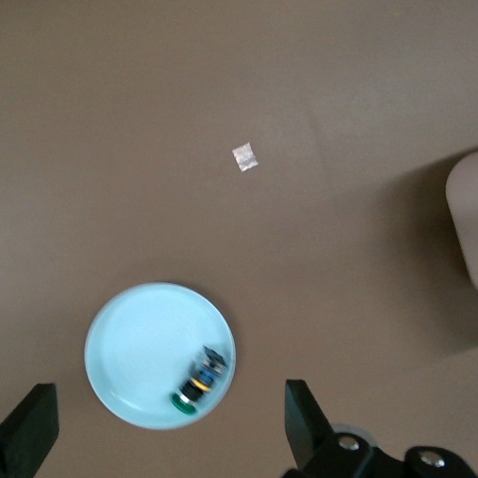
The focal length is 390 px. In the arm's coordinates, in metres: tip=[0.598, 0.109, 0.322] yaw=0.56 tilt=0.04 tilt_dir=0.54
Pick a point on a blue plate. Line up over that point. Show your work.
Blue plate: pixel (147, 336)
Where the gripper would land: (180, 269)
Offset right in the picture ≈ -0.044 m
Offset up in the picture ≈ -0.083 m
Picture right, in the arm's axes = (cos(yaw), sin(yaw)) = (cos(0.56), sin(0.56)) = (0.847, 0.531)
Picture up, in the arm's axes = (-sin(yaw), cos(yaw)) = (-0.531, 0.847)
Move = offset right × picture right + offset up × picture up = -0.044 × (0.847, 0.531) + (-0.083) × (-0.531, 0.847) = (0.007, -0.094) m
New position = tip + move = (0.598, 0.109) + (0.007, -0.094) = (0.605, 0.015) m
Distance to move = √(0.007² + (-0.094)²) = 0.094 m
Lined up already (within 0.02 m)? 0.094 ≥ 0.02, so no
